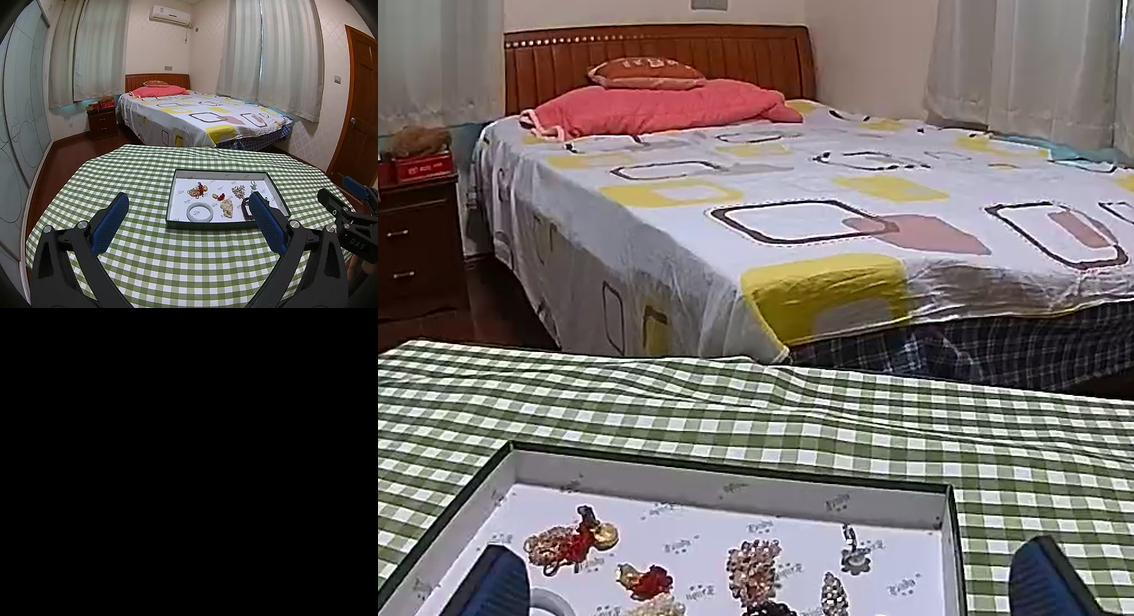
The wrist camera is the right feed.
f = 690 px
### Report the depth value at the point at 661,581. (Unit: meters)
~0.391 meters

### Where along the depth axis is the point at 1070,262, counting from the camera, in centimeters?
~103.2 centimeters

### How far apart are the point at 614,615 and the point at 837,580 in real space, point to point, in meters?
~0.137 meters

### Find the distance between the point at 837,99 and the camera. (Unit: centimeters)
~291.1 centimeters

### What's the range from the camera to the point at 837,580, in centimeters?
~40.0 centimeters

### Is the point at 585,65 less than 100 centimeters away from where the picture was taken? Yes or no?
No

